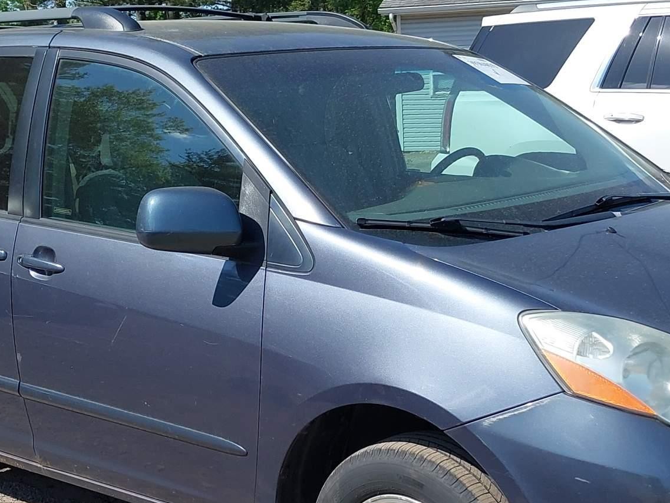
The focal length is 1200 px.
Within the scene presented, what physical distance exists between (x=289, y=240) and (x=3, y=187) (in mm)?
1349

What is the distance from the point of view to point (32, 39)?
4.38 meters

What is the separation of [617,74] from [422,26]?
19.4 metres

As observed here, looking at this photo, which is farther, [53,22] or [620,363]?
[53,22]

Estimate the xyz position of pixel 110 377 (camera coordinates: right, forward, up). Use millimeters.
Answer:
(-710, 3783, -400)

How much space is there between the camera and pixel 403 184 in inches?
146

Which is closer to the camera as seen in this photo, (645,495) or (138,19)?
(645,495)

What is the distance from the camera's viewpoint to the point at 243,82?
382cm

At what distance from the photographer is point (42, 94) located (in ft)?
13.8

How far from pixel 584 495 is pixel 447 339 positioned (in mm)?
525

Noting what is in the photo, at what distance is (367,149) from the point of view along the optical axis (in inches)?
149

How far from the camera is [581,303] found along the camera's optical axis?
3.02 meters

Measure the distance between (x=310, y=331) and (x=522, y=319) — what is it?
0.61m

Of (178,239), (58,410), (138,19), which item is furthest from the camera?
(138,19)

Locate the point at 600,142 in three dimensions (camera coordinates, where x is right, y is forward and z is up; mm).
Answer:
(989, 4506, 401)

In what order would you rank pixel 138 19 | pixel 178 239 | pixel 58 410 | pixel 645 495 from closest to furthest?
pixel 645 495
pixel 178 239
pixel 58 410
pixel 138 19

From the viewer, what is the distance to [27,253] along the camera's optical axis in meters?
4.06

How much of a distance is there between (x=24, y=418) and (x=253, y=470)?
1119 millimetres

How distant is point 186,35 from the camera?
4.15 meters

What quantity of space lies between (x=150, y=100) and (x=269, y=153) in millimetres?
570

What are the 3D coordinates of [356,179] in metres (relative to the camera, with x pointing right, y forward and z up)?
(0.07, 3.63, 0.21)

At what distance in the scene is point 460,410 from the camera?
296cm

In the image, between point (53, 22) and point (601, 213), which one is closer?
point (601, 213)
